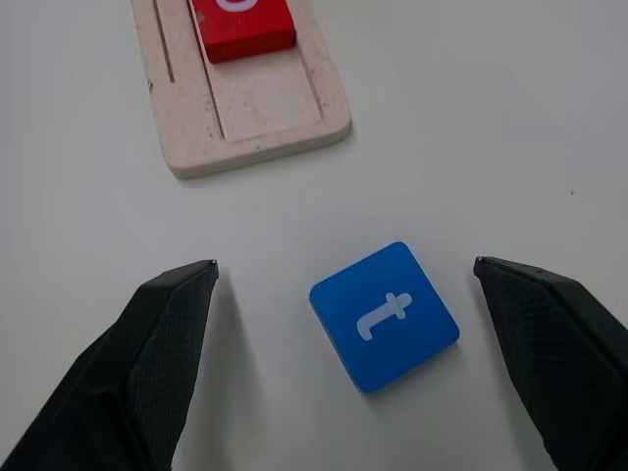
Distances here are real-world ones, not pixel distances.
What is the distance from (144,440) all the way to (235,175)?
8.5cm

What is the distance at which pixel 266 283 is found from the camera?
115 millimetres

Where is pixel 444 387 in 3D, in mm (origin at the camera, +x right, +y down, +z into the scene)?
(37, 42, 107)

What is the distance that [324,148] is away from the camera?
13.3 cm

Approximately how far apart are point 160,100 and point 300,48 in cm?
5.2

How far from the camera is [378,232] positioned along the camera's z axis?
122 mm

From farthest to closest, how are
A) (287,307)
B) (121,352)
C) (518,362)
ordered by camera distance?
(287,307), (518,362), (121,352)

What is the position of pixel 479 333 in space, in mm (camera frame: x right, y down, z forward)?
(49, 28, 112)

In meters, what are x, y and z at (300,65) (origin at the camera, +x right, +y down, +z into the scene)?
(-0.003, -0.061, 0.138)

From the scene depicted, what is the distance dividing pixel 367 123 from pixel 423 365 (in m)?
0.082

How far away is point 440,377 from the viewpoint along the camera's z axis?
108 millimetres

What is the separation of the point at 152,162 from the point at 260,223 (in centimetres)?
4.2

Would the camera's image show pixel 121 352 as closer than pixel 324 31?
Yes

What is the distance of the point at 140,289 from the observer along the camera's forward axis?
0.074 metres

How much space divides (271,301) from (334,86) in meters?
0.076

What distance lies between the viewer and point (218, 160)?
122 mm

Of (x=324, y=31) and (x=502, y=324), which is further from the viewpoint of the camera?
(x=324, y=31)

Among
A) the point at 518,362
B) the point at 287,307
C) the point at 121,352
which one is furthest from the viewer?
the point at 287,307

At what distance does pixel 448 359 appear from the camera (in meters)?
0.109

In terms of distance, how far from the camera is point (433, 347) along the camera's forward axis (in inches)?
3.90

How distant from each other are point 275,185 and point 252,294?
0.037 m

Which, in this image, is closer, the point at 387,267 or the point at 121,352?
the point at 121,352

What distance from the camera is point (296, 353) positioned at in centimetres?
10.9
